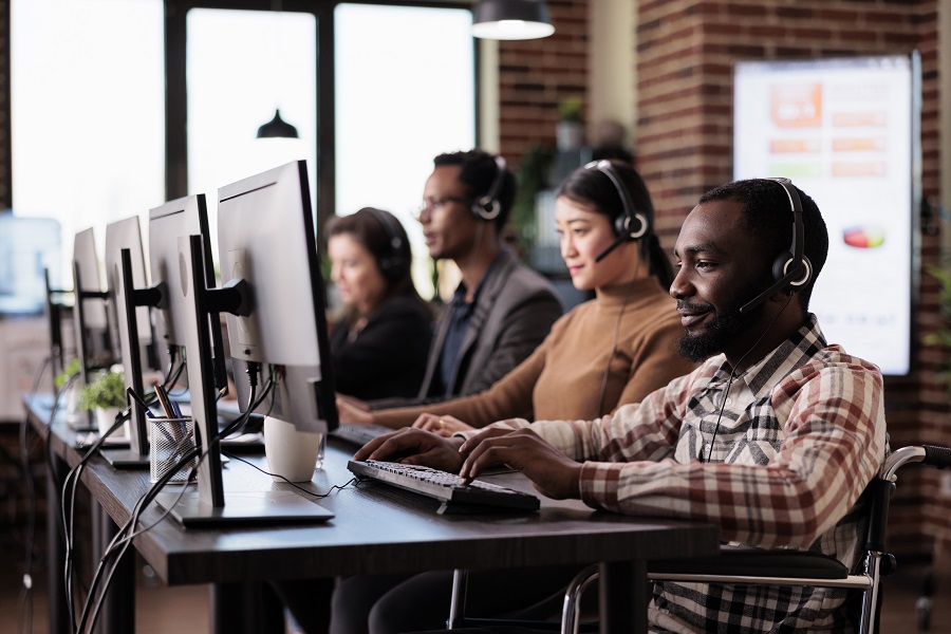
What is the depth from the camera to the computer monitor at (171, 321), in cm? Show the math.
Edge pixels: (196, 194), (219, 391)
Physical size across the line of sight ~ 32.4 cm
Size in pixels = sqrt((219 - 196)**2 + (391 - 194)**2) = 198 px
Focal length ~ 1160 px
Distance = focal length * physical size / size in pixels = 1160 * 32.4 / 198 = 189.8 cm
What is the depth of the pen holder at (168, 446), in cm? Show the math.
Edge pixels: (171, 418), (171, 483)
Physical size across the line of sight ~ 9.4 cm
Size in pixels = 483 - 418 = 65 px
Distance = focal length * physical size / size in pixels = 1160 * 9.4 / 65 = 167.8 cm
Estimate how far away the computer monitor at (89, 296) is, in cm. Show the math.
Edge pixels: (84, 229), (95, 371)
Physical size across the line of sight ~ 33.5 cm
Size in pixels = sqrt((95 - 84)**2 + (371 - 229)**2) = 142 px
Distance = focal length * physical size / size in pixels = 1160 * 33.5 / 142 = 273.7 cm
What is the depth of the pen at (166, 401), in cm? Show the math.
Edge pixels: (155, 383), (176, 418)
Physical size across the line of sight ~ 6.0 cm
Size in pixels = sqrt((176 - 155)**2 + (418 - 383)**2) = 41 px
Distance = focal length * physical size / size in pixels = 1160 * 6.0 / 41 = 169.8 cm
